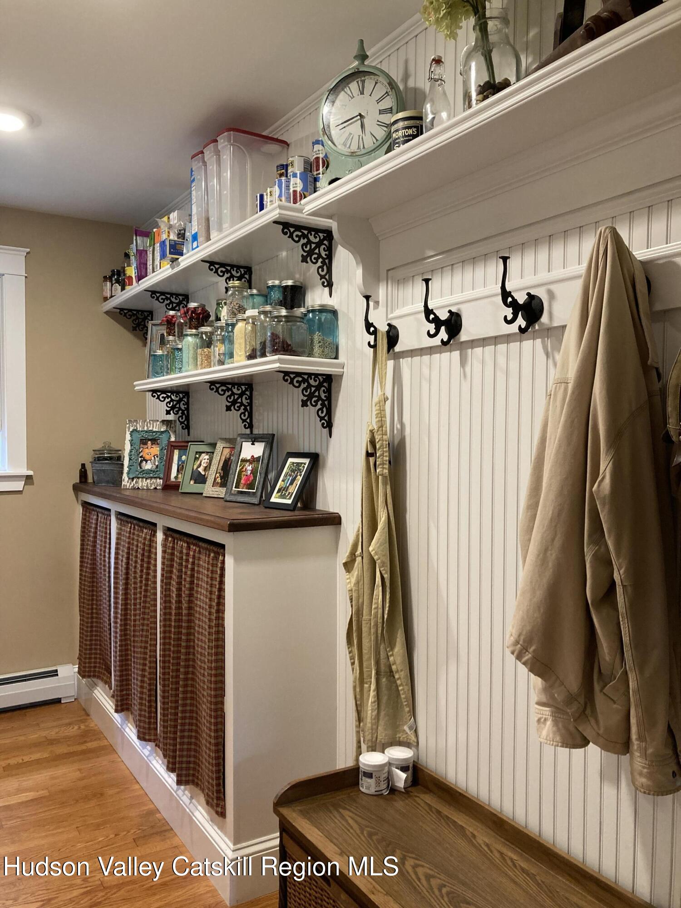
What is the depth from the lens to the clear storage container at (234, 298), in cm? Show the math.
Opposite edges: (235, 281), (232, 320)
Real size across the line of sight ≈ 14.2 cm
Size in pixels = sqrt((235 - 232)^2 + (320 - 281)^2) = 39 px
Focal length ≈ 740 px
Depth = focal length * real size / size in pixels = 740 * 14.2 / 39 = 269.4 cm
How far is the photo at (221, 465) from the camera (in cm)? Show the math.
Opposite edges: (226, 438), (213, 497)
Real size across the line of sight ≈ 23.8 cm
Size in pixels = sqrt((226 - 213)^2 + (497 - 438)^2) = 60 px
Depth = focal length * real size / size in pixels = 740 * 23.8 / 60 = 293.5 cm
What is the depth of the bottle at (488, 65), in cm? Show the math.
Opposite edges: (486, 10), (492, 96)
Real size across the line of sight ≈ 18.2 cm
Size in pixels = sqrt((492 - 486)^2 + (96 - 10)^2) = 86 px
Depth = focal length * real size / size in pixels = 740 * 18.2 / 86 = 156.6 cm
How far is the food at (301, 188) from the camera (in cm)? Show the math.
Opposite edges: (299, 171), (299, 203)
Real size across the line of sight ≈ 10.0 cm
Size in pixels = 203 - 171 = 32 px
Depth = focal length * real size / size in pixels = 740 * 10.0 / 32 = 231.2 cm
